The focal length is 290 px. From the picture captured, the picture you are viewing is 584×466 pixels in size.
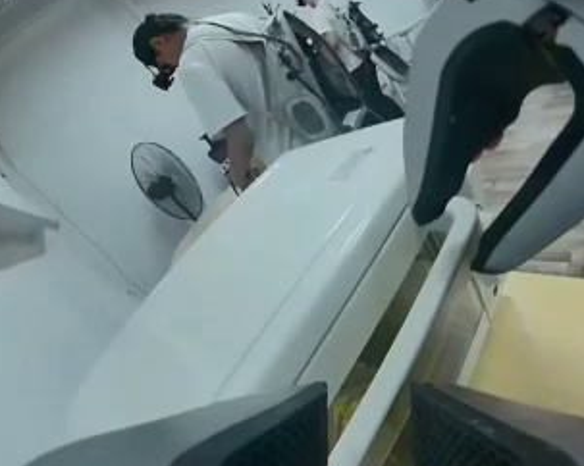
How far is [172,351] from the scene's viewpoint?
18.7cm

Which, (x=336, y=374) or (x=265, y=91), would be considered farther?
(x=265, y=91)

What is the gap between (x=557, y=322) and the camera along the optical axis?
248 millimetres

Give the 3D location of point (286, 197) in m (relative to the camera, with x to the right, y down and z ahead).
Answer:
(-0.006, -0.034, 0.280)

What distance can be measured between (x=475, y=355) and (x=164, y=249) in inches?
111.70

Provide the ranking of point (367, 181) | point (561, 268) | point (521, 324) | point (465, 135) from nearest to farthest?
point (465, 135)
point (367, 181)
point (521, 324)
point (561, 268)

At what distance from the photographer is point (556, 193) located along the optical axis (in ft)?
0.227

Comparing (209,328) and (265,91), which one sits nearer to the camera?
(209,328)

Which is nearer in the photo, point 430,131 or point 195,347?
point 430,131

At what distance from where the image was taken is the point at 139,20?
8.329 feet

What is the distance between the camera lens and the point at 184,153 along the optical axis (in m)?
2.835

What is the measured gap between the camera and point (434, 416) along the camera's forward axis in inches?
2.83

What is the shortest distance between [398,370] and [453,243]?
0.076 m

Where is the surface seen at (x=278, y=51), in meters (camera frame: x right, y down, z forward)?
(-0.070, -0.635, 0.951)

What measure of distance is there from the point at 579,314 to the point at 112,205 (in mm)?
3021

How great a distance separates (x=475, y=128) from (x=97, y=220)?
9.706 feet

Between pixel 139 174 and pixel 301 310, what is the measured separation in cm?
263.1

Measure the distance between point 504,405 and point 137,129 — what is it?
3.133m

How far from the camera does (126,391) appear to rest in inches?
7.34

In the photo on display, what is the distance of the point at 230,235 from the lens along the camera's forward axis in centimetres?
29.9

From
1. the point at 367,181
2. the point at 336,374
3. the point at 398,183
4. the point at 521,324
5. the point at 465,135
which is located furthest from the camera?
the point at 521,324

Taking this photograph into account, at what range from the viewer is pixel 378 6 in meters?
4.062

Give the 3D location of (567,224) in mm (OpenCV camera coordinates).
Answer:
(91, -4, 70)
